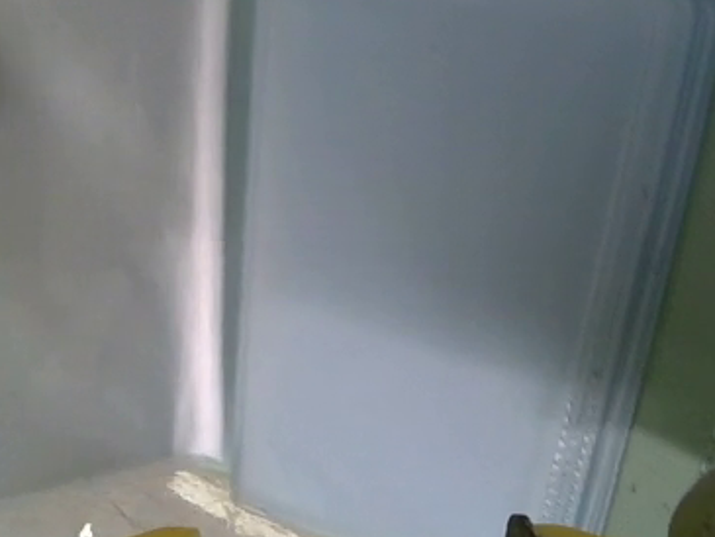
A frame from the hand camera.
Where along the depth axis is pixel (210, 518), counting from the camera? Give it in centimetres. Tell me briefly.
Answer:
17 cm, roughly.
Tell me the distance between the camera and pixel (412, 379). Give it in centimetres. Tell me briefly.
Answer:
Roughly 12 cm from the viewpoint.
Estimate the distance that separates pixel (525, 479) and pixel (494, 6). Give it in centimetres. Answer in a sentence.
Answer:
I get 7 cm.
For the log: distance between pixel (702, 202) and pixel (347, 10)? Give it in centimetres. Tell me briefly.
Answer:
~6 cm
What's the distance from my viewpoint to pixel (525, 479)? Give it in centimetres. Answer in a sentence.
Answer:
The camera is 12 cm from pixel (525, 479).
